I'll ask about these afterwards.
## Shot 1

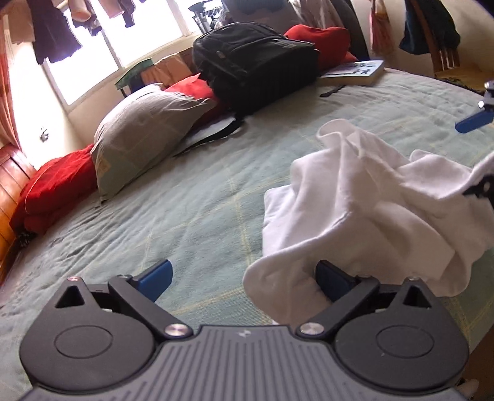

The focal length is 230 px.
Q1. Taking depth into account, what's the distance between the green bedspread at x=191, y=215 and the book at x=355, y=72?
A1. approx. 685 mm

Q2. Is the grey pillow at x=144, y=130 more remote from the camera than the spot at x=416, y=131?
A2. yes

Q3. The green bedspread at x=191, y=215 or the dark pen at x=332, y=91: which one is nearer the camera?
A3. the green bedspread

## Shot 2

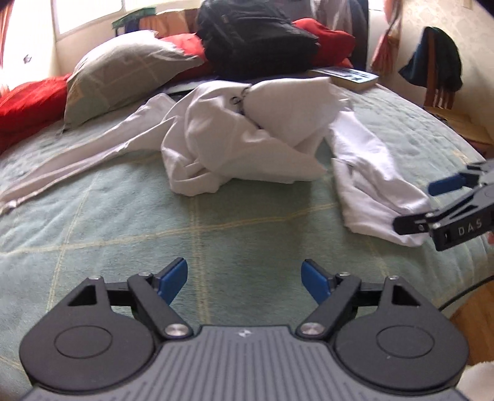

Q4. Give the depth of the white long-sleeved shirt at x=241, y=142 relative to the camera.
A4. approx. 205 mm

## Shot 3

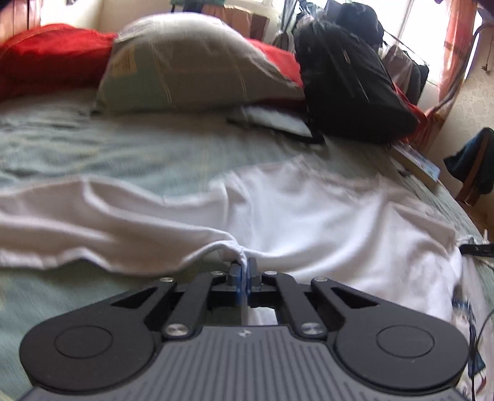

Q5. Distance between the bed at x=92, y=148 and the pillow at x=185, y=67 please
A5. approx. 246 mm

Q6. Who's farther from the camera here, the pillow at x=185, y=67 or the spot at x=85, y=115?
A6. the pillow at x=185, y=67

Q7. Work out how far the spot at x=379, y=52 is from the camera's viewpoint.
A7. approx. 1381 mm

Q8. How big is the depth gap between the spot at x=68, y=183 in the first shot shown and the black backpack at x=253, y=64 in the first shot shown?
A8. approx. 160 mm

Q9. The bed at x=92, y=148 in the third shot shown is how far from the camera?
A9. approx. 260 mm

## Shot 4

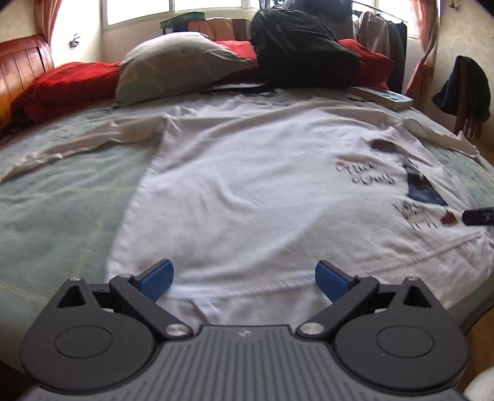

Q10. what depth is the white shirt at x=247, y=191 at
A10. approx. 223 mm

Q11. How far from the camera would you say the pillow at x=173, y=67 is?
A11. approx. 580 mm

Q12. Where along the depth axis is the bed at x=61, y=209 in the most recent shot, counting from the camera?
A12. approx. 201 mm

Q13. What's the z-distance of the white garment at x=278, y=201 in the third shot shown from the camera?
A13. approx. 272 mm

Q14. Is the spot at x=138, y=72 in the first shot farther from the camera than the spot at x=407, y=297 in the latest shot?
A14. yes

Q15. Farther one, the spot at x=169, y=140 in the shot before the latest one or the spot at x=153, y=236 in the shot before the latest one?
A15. the spot at x=169, y=140 in the shot before the latest one

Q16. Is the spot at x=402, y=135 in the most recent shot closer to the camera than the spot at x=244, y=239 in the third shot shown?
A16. no

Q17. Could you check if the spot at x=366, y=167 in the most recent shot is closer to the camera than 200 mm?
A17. no

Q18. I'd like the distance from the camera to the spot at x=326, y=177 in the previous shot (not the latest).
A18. approx. 348 mm

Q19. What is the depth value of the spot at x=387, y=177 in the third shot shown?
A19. approx. 431 mm

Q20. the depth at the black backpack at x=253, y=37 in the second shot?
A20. approx. 488 mm

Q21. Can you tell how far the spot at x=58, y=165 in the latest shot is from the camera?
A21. approx. 289 mm

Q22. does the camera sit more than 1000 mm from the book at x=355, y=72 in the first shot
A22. no

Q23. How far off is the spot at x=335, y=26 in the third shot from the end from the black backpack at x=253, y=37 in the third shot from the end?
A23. approx. 1513 mm

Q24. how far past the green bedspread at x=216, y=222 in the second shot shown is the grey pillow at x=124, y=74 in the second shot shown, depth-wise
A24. approx. 290 mm

